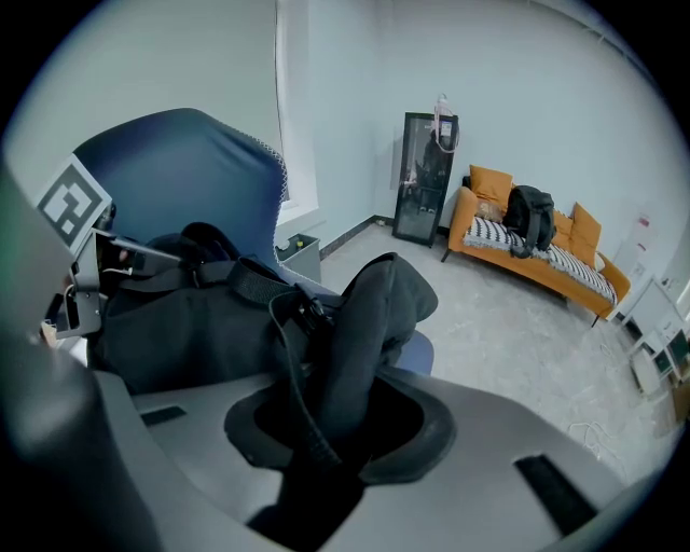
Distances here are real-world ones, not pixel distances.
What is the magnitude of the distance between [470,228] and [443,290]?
0.437 m

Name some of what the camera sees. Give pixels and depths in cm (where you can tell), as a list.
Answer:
- padded strap [367,325]
- orange sofa [539,253]
- backrest [184,163]
- dark cabinet [426,178]: 102.3 cm

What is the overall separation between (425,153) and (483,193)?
1.826ft

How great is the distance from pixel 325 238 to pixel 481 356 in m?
1.124

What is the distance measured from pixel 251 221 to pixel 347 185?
1.040m

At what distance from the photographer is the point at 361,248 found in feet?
4.293

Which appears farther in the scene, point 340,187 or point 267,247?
point 340,187

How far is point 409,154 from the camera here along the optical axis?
3.222 ft

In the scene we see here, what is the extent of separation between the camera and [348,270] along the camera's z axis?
108.8cm

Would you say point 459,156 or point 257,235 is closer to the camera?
point 257,235

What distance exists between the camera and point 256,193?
25.9cm

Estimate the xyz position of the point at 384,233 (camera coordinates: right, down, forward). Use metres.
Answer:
(0.395, -0.464, 1.518)

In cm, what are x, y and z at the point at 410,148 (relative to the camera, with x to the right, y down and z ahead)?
(48.8, -97.5, 95.0)

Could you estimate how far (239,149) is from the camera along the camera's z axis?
8.35 inches

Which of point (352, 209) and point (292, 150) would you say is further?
point (352, 209)

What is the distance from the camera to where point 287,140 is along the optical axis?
0.728 meters

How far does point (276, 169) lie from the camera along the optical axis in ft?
0.824

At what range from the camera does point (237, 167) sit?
22.2 cm
